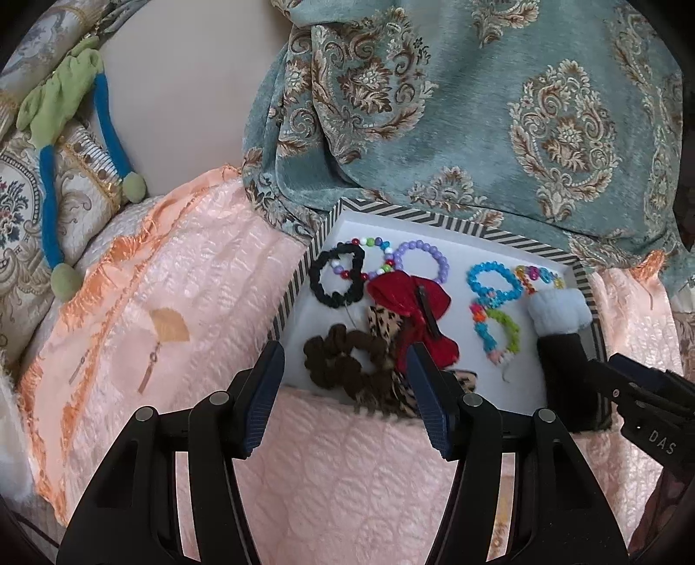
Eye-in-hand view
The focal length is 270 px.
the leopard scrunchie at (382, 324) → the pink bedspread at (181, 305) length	22cm
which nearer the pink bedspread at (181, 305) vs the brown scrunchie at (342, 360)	the brown scrunchie
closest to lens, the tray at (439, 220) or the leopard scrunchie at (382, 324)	the leopard scrunchie
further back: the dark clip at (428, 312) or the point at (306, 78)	the point at (306, 78)
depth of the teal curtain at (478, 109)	26cm
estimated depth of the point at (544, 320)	21cm
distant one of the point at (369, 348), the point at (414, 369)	the point at (369, 348)
